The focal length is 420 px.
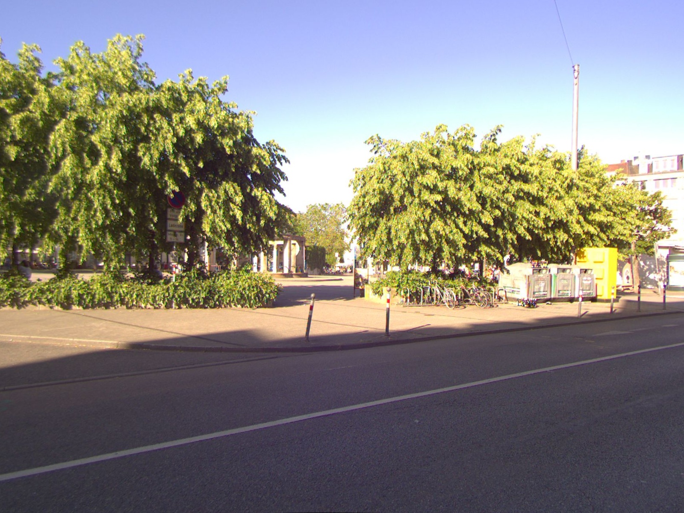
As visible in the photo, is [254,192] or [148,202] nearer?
[148,202]

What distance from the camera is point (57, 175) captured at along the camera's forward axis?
437 inches

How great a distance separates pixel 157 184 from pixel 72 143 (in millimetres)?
2374

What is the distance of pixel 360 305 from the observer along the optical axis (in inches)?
580

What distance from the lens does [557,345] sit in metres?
8.31

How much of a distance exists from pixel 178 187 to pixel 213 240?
1948mm

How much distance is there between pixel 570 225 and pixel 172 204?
53.4ft

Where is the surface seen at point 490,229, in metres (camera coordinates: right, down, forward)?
(6.15, -1.07, 17.65)

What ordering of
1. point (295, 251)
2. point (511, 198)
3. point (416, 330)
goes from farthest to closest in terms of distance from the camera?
point (295, 251) → point (511, 198) → point (416, 330)

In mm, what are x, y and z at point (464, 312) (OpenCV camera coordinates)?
(3935, 1724, 13677)

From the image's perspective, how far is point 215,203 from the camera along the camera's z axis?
13284 mm

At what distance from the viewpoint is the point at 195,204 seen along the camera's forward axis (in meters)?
13.6

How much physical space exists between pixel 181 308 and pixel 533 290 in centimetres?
1349

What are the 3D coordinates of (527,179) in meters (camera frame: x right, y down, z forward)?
(7.87, -3.15, 18.18)

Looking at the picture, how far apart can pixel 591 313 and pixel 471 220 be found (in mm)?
5115

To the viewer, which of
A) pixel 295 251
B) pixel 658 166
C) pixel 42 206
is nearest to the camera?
pixel 42 206

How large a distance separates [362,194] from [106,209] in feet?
29.7

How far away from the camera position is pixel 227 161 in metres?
13.5

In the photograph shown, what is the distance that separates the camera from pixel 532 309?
14755 mm

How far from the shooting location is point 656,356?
722cm

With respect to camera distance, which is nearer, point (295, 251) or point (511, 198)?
point (511, 198)

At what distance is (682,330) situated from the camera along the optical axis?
1054 cm

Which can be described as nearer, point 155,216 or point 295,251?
point 155,216
